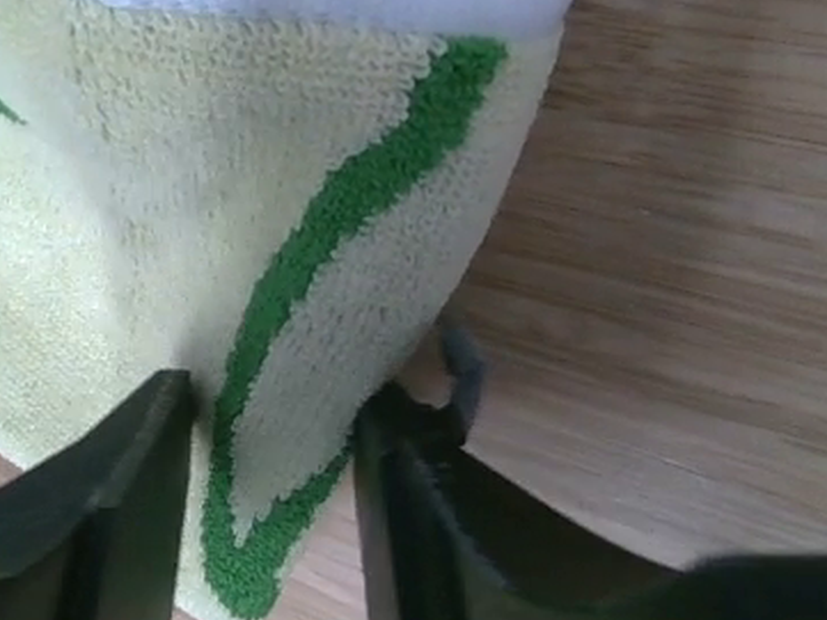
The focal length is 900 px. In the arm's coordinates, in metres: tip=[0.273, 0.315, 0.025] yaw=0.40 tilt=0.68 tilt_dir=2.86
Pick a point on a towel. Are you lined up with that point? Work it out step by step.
Towel: at (101, 69)
Going straight down, the gripper lands at: (268, 395)
Offset right in the image ≈ -0.012 m
Offset up in the image ≈ 0.056 m
Image right, in the arm's axes = (cos(yaw), sin(yaw)) = (cos(0.40), sin(0.40)) = (0.921, 0.389)
Image up, in the arm's axes = (-sin(yaw), cos(yaw)) = (-0.389, 0.921)
Move = offset right × image right + offset up × image up = -0.012 × (0.921, 0.389) + 0.056 × (-0.389, 0.921) = (-0.033, 0.047) m
New position = tip + move = (0.273, 0.315) + (-0.033, 0.047) = (0.240, 0.362) m
Distance to move = √((-0.033)² + 0.047²) = 0.057 m
Lined up (within 0.02 m)? 0.057 ≥ 0.02, so no
